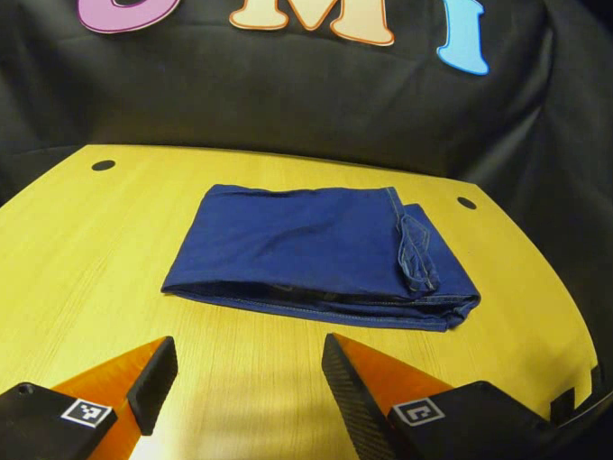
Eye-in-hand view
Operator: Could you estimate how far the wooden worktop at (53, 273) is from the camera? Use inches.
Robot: 9.4 in.
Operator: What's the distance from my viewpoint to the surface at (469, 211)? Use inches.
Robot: 22.5 in.
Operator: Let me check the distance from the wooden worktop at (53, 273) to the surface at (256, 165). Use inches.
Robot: 17.1 in.
